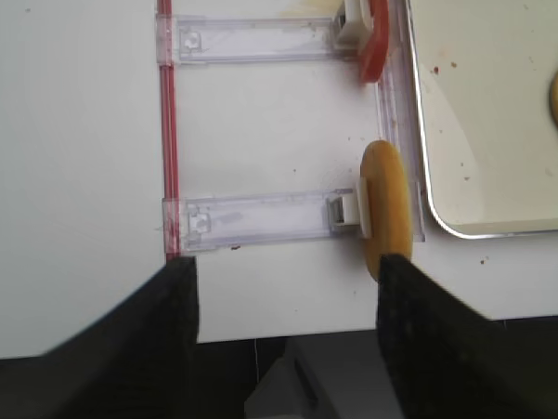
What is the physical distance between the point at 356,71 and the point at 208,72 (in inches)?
4.54

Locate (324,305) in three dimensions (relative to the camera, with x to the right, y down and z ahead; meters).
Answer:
(0.033, 0.069, 0.334)

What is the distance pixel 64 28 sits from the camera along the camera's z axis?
337 millimetres

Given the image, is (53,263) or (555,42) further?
(555,42)

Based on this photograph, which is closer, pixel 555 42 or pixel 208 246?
pixel 208 246

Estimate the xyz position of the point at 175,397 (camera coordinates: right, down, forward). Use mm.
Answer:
(-22, 40, 102)

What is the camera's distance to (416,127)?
1.123ft

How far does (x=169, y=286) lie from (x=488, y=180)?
1.026 feet

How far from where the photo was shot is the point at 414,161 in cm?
34.2

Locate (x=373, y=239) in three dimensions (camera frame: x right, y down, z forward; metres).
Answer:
(0.060, 0.019, 0.289)

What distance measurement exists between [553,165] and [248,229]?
0.794 feet

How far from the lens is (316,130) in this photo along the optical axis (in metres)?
0.344

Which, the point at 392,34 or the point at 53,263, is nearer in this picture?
the point at 53,263

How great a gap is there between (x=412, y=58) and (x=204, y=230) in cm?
20.3

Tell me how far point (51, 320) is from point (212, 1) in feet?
0.851

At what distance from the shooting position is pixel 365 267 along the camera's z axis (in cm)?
33.8

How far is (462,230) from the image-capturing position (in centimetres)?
32.8

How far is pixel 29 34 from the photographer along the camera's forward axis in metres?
0.335

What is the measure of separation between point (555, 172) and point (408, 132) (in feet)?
0.391

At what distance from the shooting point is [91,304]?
1.060 feet

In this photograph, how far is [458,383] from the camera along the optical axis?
7.2 cm
